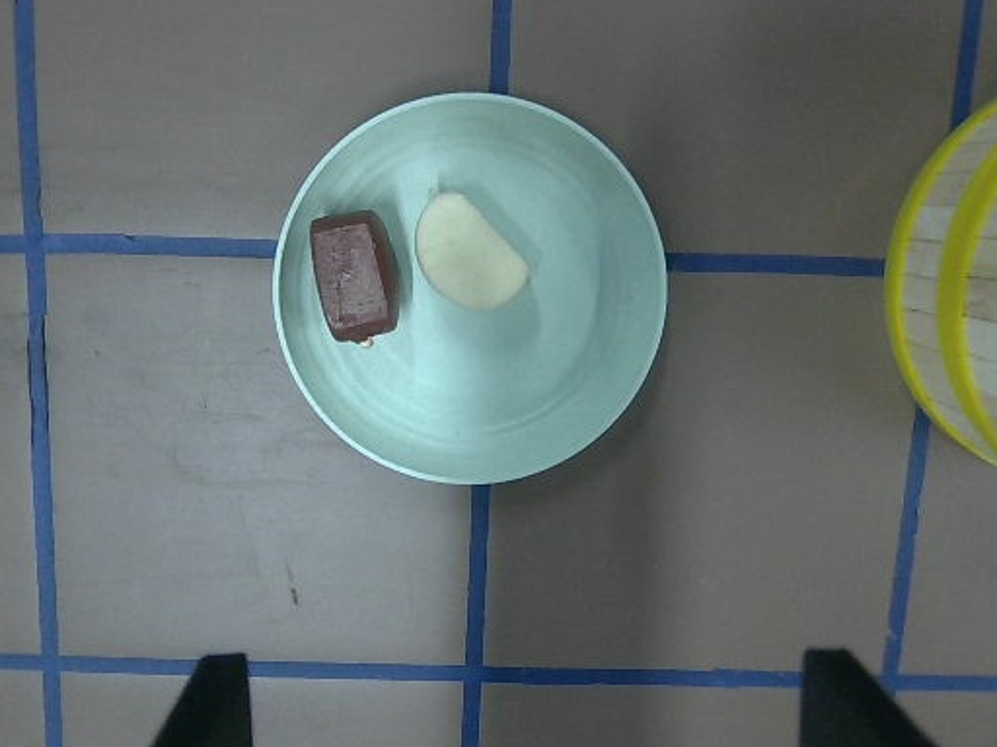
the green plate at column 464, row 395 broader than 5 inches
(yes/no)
yes
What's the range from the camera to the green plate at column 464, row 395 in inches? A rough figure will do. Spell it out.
nineteen inches
